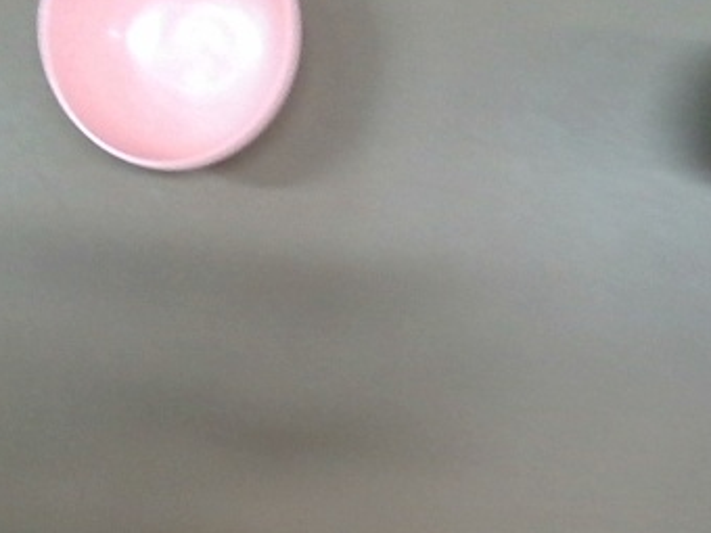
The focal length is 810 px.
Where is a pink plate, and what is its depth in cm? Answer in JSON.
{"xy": [166, 5], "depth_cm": 44.7}
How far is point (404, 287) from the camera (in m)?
0.471
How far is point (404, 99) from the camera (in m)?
0.453
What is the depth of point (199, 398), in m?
0.498
